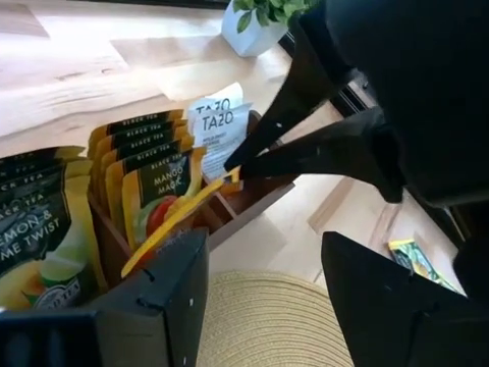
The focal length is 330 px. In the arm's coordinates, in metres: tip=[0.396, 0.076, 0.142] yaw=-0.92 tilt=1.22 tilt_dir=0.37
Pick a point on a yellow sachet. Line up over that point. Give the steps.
Yellow sachet: at (161, 185)
Going straight down, the gripper lands at: (120, 351)
Offset right in the picture ≈ -0.019 m (measured parallel to the ground, though from here the point appears right of the landing spot)
Offset up in the picture ≈ 0.070 m
Picture right, in the arm's axes = (cos(yaw), sin(yaw)) = (cos(-0.92), sin(-0.92)) = (0.606, -0.796)
Picture up, in the arm's axes = (-sin(yaw), cos(yaw)) = (0.796, 0.606)
Move = offset right × picture right + offset up × picture up = -0.019 × (0.606, -0.796) + 0.070 × (0.796, 0.606) = (0.044, 0.058) m
Target = tip + move = (0.396, 0.076) + (0.044, 0.058) = (0.440, 0.134) m
Length of the move = √(0.044² + 0.058²) = 0.073 m
Lined up already (within 0.02 m)? 0.073 ≥ 0.02, so no
